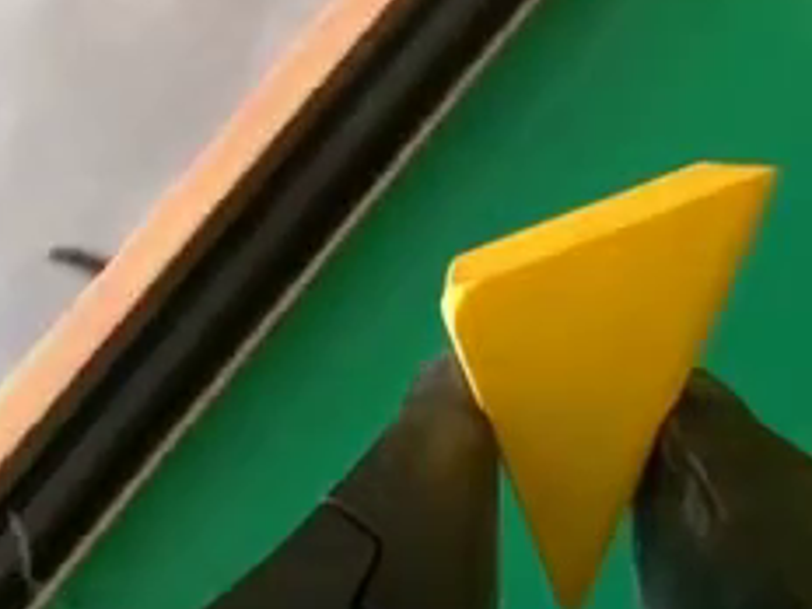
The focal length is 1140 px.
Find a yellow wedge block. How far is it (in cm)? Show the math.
Location: (603, 327)
Endpoints: (446, 286), (678, 394)
Span in the image = √((678 - 446)² + (394 - 286)²) = 256 px
Physical span ≈ 2.1 cm
Distance = focal length · physical span / span in the image = 1140 · 2.1 / 256 = 9.4 cm
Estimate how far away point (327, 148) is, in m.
0.27
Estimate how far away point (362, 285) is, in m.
0.27
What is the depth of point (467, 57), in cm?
28.1
